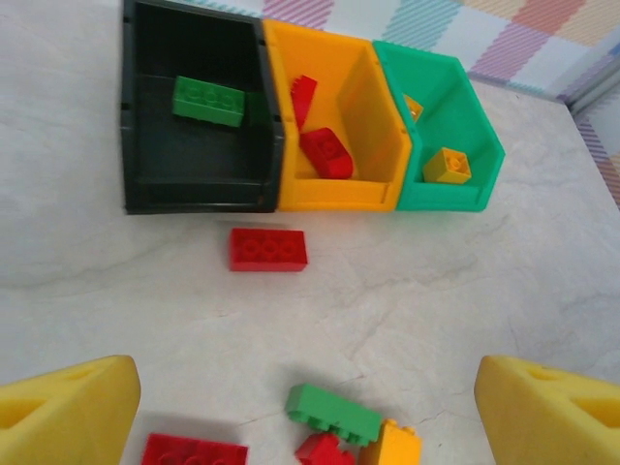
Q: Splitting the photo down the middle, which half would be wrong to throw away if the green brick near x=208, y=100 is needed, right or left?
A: left
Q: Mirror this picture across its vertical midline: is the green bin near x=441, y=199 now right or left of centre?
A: left
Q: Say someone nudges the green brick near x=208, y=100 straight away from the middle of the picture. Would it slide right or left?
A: left
